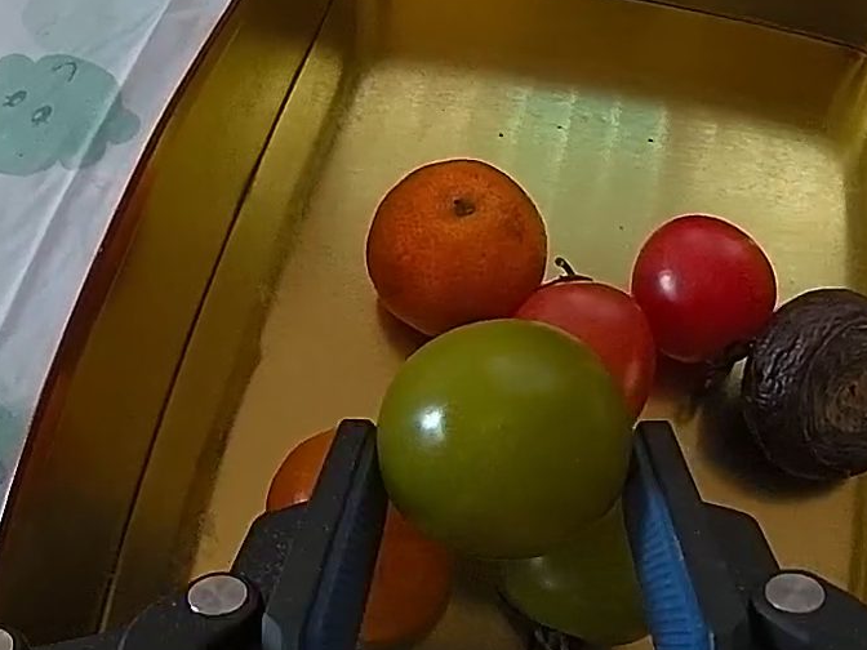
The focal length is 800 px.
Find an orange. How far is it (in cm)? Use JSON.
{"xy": [454, 245], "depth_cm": 15.5}
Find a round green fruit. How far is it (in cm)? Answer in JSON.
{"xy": [505, 426], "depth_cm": 9.9}
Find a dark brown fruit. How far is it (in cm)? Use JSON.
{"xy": [827, 374], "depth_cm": 14.6}
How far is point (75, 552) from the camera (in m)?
0.124
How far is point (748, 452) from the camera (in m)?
0.165
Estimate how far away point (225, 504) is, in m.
0.154
